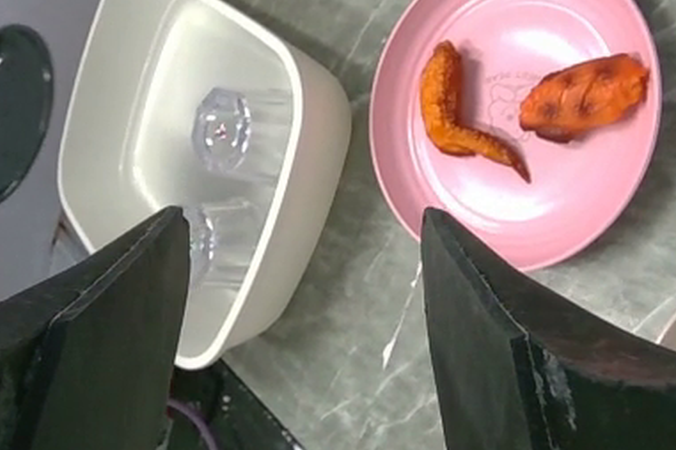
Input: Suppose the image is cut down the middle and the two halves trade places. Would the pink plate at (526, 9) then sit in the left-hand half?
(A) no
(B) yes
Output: B
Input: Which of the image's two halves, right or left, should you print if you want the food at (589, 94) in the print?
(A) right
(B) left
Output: A
